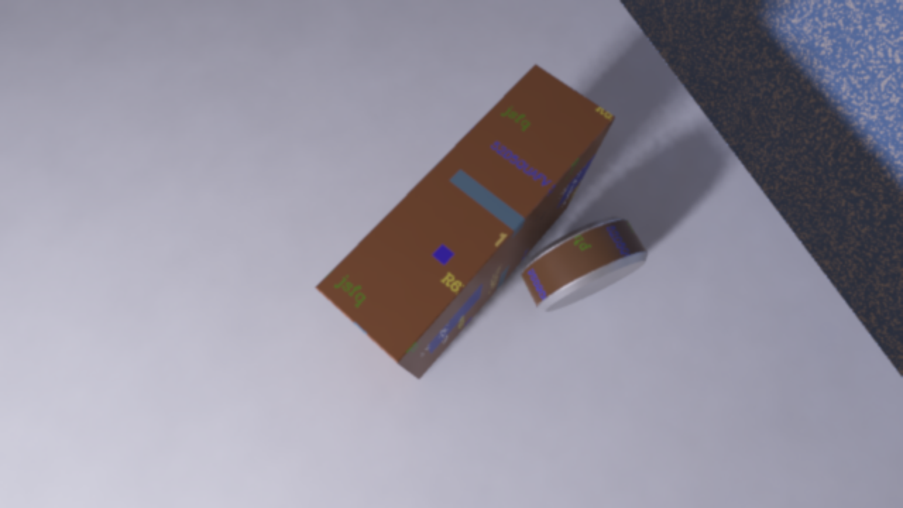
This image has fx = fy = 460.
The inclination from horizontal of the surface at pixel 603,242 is 6°.
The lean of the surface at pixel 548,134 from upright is 90°.
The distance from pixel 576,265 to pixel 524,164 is 0.077 m.
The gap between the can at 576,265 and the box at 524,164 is 0.008 m.
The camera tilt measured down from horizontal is 71°.
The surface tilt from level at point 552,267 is 45°.
